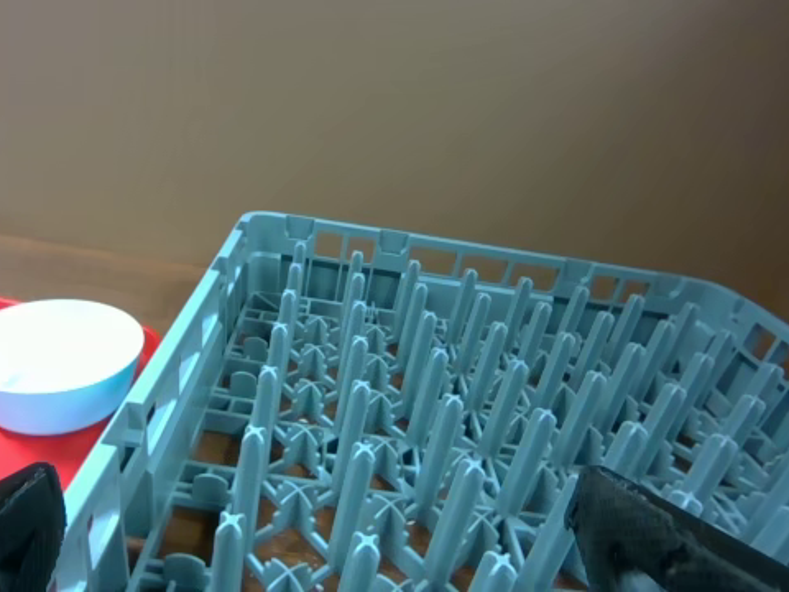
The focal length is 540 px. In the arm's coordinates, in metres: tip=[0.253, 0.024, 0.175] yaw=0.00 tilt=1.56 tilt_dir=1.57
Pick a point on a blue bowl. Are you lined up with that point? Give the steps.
Blue bowl: pixel (53, 365)
Going straight down, the gripper lands: below the picture
Error right in the picture ~ -0.166 m
Error up in the picture ~ 0.240 m
Picture right, in the arm's axes = (cos(yaw), sin(yaw)) = (cos(0.00), sin(0.00)) = (1.000, 0.000)
Picture up, in the arm's axes = (-sin(yaw), cos(yaw)) = (0.000, 1.000)
Move = error right * picture right + error up * picture up = -0.166 * (1.000, 0.000) + 0.240 * (0.000, 1.000) = (-0.166, 0.240) m
New position = tip + move = (0.253, 0.024) + (-0.166, 0.240) = (0.087, 0.264) m
Length of the move = sqrt((-0.166)**2 + 0.240**2) = 0.292 m
Lined up (within 0.02 m)? 0.292 >= 0.02, so no
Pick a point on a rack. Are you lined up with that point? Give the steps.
Rack: pixel (489, 430)
Going straight down, the gripper lands: below the picture
Error right in the picture ~ 0.141 m
Error up in the picture ~ 0.229 m
Picture right, in the arm's axes = (cos(yaw), sin(yaw)) = (cos(0.00), sin(0.00)) = (1.000, 0.000)
Picture up, in the arm's axes = (-sin(yaw), cos(yaw)) = (0.000, 1.000)
Move = error right * picture right + error up * picture up = 0.141 * (1.000, 0.000) + 0.229 * (0.000, 1.000) = (0.141, 0.229) m
New position = tip + move = (0.253, 0.024) + (0.141, 0.229) = (0.394, 0.253) m
Length of the move = sqrt(0.141**2 + 0.229**2) = 0.269 m
Lined up (within 0.02 m)? 0.269 >= 0.02, so no
